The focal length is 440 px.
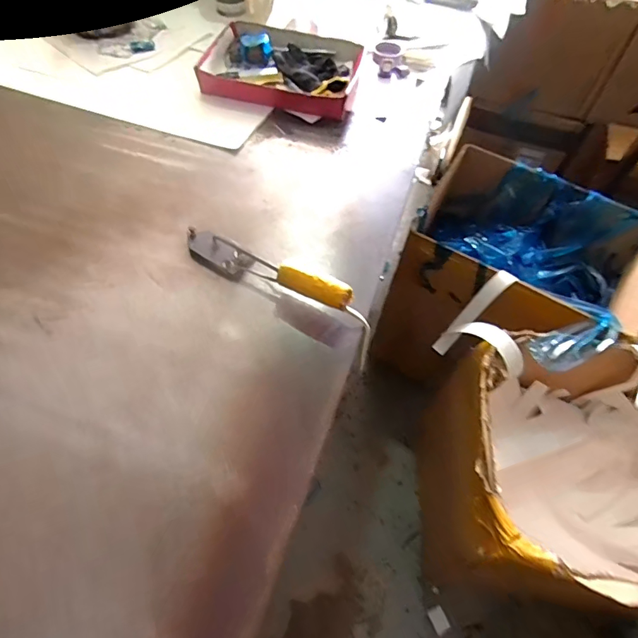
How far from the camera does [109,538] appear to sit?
43.5 cm

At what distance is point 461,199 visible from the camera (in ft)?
4.236

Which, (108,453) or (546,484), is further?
(546,484)

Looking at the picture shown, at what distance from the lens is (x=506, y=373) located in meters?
0.869

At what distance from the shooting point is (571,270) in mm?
1176

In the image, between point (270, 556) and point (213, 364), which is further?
point (213, 364)

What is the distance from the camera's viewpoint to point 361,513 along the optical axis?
1.181 metres

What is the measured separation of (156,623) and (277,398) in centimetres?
24.4

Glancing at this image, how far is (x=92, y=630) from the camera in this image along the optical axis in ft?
1.287

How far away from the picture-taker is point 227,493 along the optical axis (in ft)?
1.534

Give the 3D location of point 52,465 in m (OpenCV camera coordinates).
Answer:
(-0.287, 0.158, 0.471)

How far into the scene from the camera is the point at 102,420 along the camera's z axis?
50.1cm

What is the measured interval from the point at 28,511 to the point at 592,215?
4.277ft

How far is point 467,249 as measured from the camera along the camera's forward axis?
1.237m

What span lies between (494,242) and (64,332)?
1.070 metres

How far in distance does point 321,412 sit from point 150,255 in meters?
0.347

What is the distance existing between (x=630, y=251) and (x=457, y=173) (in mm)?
487

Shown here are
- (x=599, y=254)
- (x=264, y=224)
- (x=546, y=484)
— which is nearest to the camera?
(x=264, y=224)

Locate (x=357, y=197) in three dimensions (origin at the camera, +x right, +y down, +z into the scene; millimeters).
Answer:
(64, -202, 728)

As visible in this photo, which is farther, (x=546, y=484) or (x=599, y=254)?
(x=599, y=254)

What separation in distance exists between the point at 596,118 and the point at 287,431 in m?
1.700

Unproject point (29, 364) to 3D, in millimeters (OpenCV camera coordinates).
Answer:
(-356, 55, 537)

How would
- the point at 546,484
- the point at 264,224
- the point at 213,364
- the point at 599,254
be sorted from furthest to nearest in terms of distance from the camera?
the point at 599,254 > the point at 546,484 > the point at 264,224 > the point at 213,364
